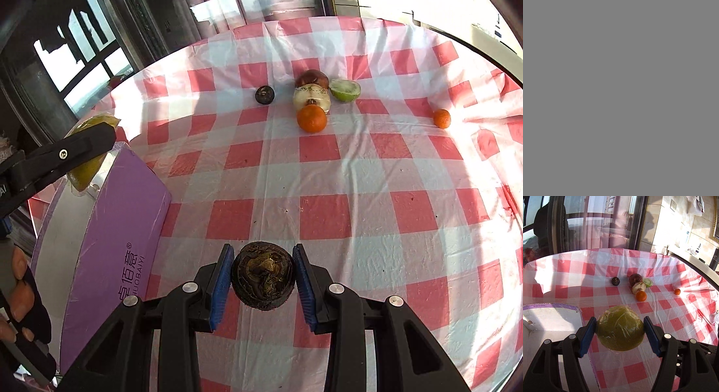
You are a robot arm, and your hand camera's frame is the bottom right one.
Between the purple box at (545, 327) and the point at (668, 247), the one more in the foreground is the purple box at (545, 327).
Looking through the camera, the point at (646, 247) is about 56.7 centimeters away.
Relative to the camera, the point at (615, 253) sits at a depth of 37.5 centimeters.
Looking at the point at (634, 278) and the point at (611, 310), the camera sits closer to the point at (611, 310).
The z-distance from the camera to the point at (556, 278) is 31.8 centimeters.
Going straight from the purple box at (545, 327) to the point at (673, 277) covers 67.2 centimeters.
